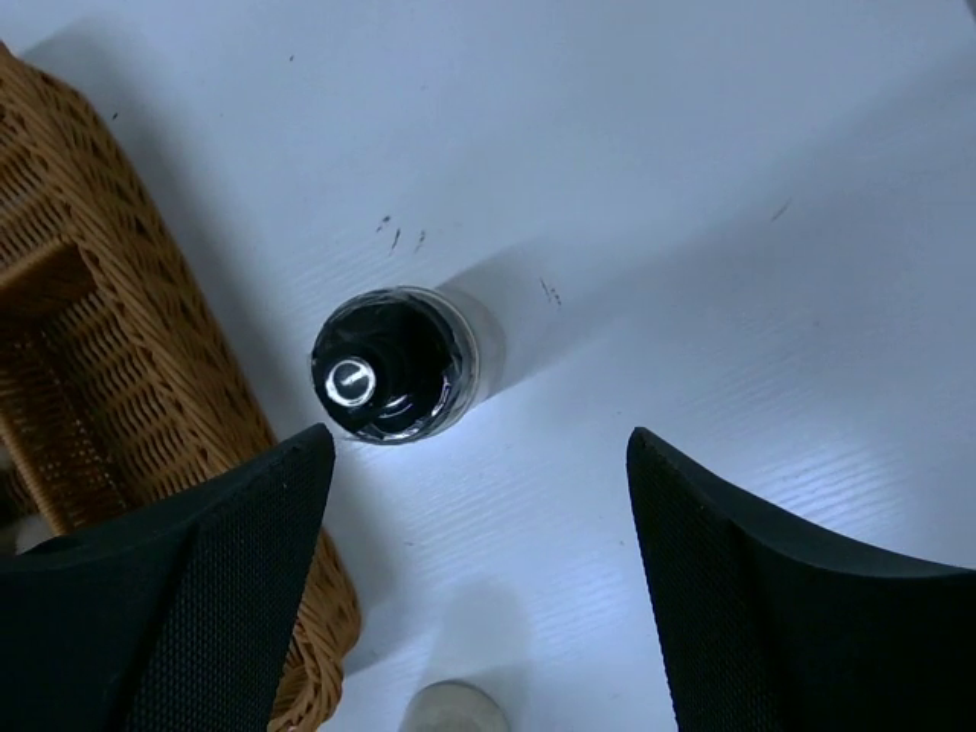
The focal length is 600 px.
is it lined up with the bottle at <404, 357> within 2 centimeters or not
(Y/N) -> N
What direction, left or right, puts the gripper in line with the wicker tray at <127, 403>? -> left
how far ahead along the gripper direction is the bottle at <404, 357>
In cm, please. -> 4.9 centimeters
